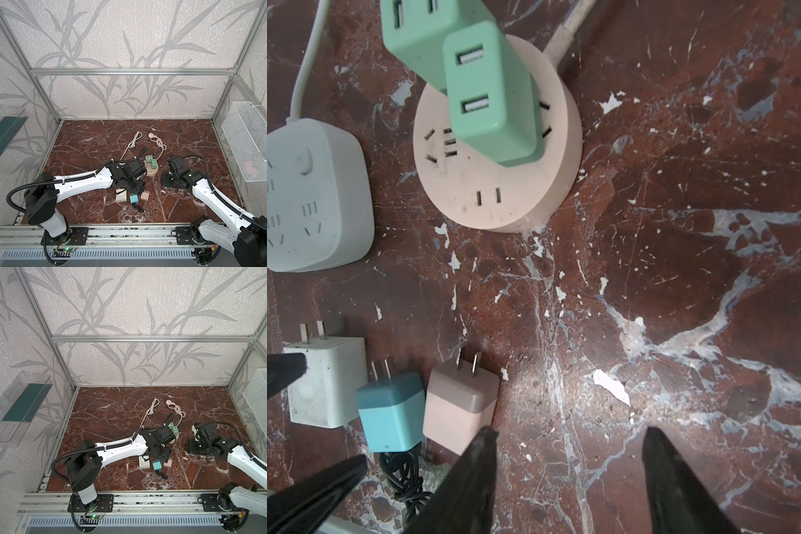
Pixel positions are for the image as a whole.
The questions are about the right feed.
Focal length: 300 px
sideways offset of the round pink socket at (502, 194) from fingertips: left by 1.3 inches
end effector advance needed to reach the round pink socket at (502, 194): 4.3 inches
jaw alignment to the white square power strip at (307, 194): left by 7.2 inches, up by 1.4 inches
